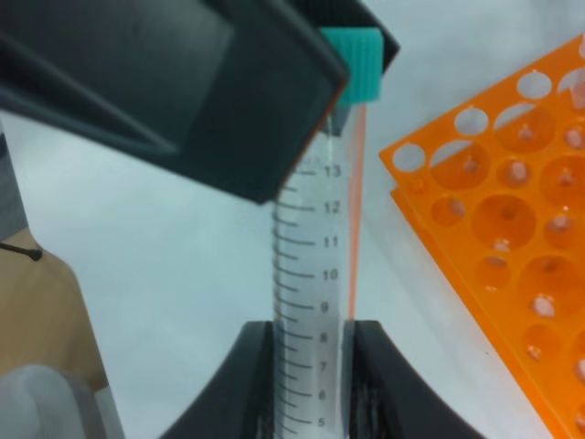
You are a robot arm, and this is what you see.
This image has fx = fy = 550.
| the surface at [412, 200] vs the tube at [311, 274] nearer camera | tube at [311, 274] |
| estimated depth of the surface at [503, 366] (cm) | 27 |
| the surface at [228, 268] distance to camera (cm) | 33 |
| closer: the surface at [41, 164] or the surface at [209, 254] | surface at [209, 254] |
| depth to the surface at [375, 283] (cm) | 30 |
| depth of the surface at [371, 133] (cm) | 32 |
